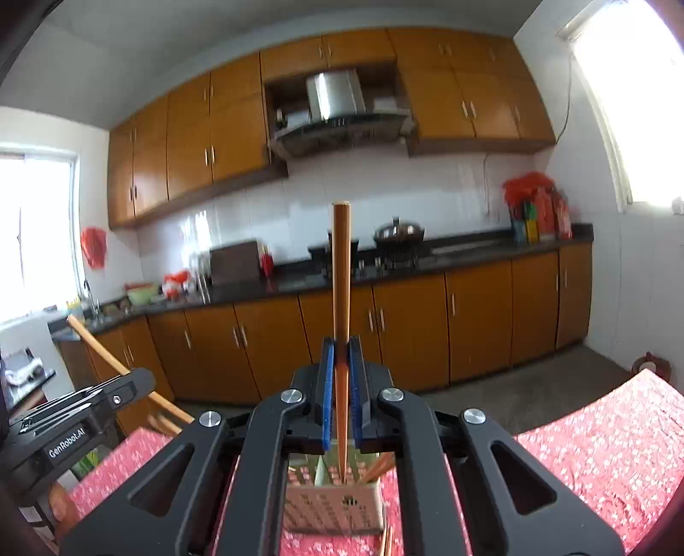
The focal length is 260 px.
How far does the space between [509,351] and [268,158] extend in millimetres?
1862

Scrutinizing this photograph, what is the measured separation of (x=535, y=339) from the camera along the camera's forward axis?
1282mm

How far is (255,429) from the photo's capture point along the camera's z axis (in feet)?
0.201

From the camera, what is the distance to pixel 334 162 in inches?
69.49

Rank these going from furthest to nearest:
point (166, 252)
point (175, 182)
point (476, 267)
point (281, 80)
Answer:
point (166, 252)
point (175, 182)
point (281, 80)
point (476, 267)

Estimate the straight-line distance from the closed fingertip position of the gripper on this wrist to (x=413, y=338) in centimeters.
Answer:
129.3

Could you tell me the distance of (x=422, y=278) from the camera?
1.277 m

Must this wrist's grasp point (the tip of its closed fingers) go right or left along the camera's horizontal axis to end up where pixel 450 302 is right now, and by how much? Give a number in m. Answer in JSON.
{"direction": "right", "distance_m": 0.563}

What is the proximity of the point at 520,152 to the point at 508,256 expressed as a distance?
109.8 centimetres

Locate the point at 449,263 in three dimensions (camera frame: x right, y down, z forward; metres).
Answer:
(0.546, -0.075, 1.265)

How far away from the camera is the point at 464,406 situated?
1.194 meters

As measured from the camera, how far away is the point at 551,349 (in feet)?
4.204

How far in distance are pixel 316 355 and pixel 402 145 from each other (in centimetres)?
152.5

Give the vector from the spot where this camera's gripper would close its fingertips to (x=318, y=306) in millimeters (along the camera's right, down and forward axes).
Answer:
(-117, 110, 1207)

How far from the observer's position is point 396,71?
1.354 m

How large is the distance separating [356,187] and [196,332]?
1.434m

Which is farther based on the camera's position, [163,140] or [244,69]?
[163,140]

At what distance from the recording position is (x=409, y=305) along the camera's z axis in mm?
1304

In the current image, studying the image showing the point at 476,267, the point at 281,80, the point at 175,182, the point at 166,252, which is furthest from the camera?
the point at 166,252

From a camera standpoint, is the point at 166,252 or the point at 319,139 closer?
the point at 319,139

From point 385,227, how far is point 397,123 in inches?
25.43

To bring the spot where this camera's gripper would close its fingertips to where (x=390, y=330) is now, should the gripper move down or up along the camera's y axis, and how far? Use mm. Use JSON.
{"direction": "down", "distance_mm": 234}

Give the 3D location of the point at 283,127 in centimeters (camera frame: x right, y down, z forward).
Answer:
(-43.1, -111.4, 169.5)

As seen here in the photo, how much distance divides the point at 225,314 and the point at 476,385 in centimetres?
152.4

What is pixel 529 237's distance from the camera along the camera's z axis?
1.497 metres

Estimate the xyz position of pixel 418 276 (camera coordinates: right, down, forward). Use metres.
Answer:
(0.384, -0.005, 1.277)

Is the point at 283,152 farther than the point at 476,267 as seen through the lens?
Yes
